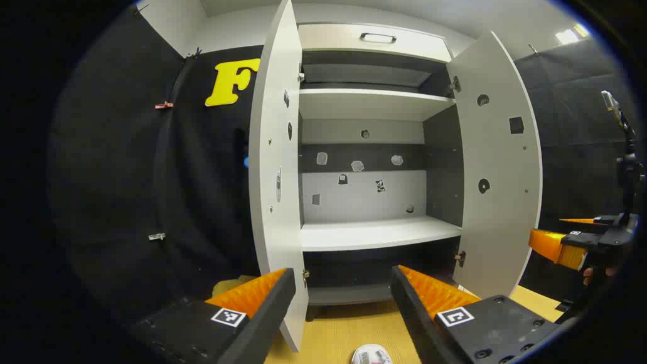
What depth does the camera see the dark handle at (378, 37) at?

0.465 metres

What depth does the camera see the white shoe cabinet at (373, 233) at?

0.560 metres

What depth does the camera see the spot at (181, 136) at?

0.778 metres

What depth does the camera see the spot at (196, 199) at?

0.793 metres

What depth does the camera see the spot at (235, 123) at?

0.802 metres

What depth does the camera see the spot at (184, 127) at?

0.781 metres

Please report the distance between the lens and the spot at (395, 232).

0.547 metres

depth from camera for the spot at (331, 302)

0.447 metres

